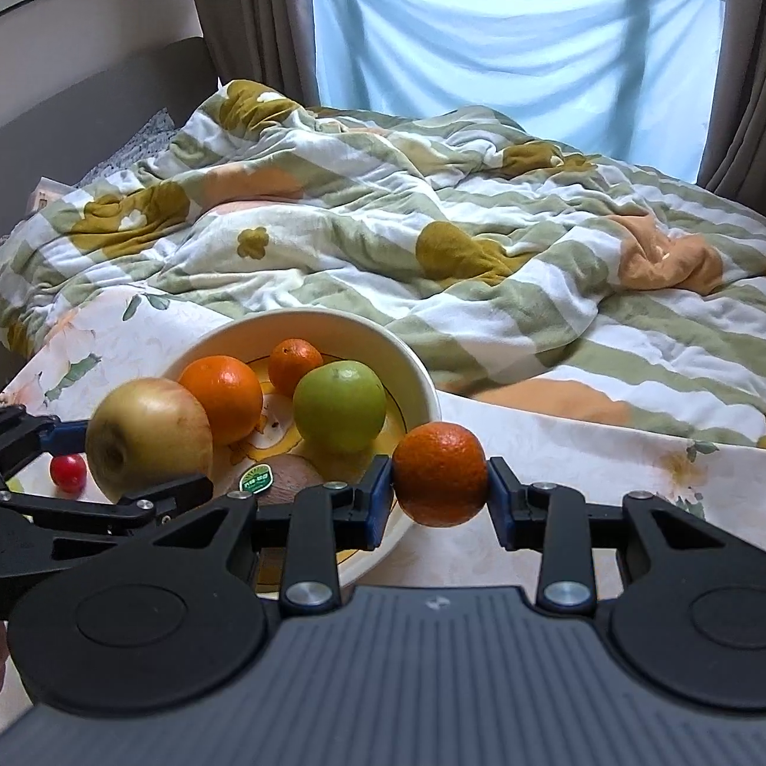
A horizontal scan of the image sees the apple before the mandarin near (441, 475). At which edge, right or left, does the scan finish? right
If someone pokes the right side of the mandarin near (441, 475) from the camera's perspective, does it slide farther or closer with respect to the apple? closer
